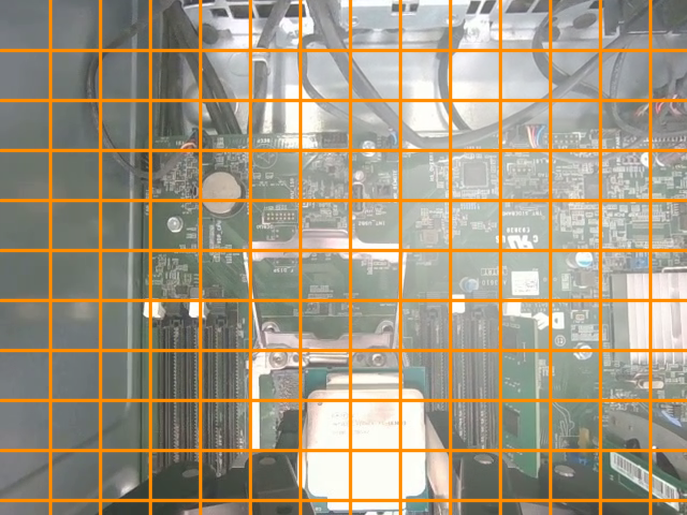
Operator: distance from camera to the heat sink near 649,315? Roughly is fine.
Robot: 7 inches
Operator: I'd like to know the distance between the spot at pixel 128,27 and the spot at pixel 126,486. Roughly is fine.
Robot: 8 inches
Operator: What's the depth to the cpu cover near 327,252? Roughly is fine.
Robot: 8 inches
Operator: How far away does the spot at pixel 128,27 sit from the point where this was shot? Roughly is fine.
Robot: 8 inches
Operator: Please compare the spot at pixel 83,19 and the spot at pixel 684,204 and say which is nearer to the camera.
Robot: the spot at pixel 83,19
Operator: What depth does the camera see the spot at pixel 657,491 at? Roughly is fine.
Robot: 6 inches
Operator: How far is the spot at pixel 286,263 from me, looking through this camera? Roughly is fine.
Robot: 8 inches
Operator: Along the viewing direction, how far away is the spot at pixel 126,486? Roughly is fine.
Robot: 8 inches
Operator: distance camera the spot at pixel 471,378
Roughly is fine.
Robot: 8 inches
